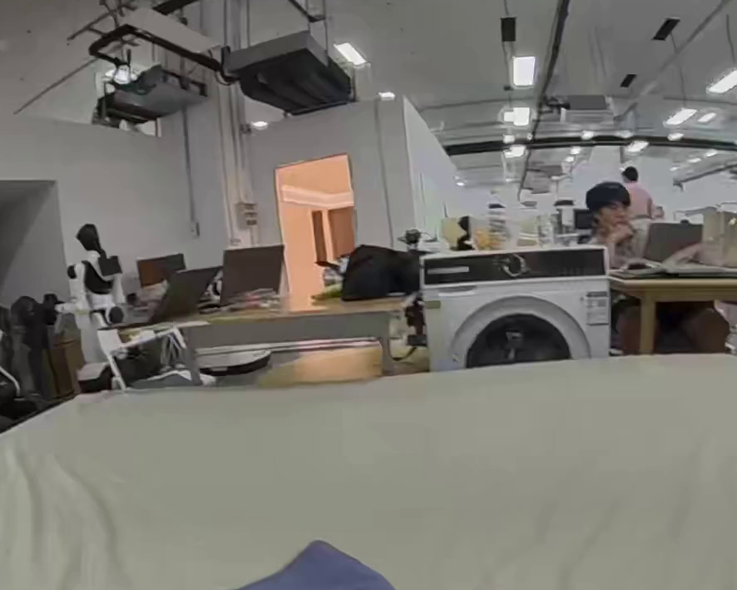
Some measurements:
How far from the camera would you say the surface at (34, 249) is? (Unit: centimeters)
I'd estimate 458.1 cm.
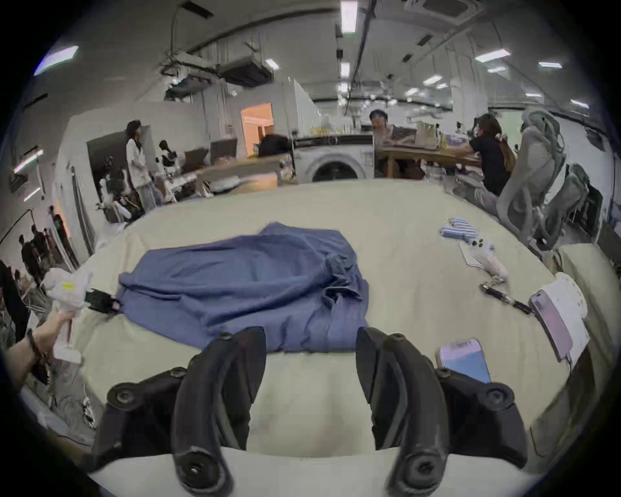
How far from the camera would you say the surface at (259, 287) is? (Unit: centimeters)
I'd estimate 28.7 cm.
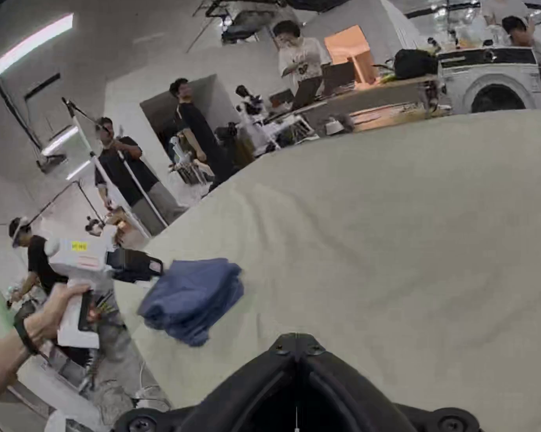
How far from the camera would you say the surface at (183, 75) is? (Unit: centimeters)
I'd estimate 396.9 cm.
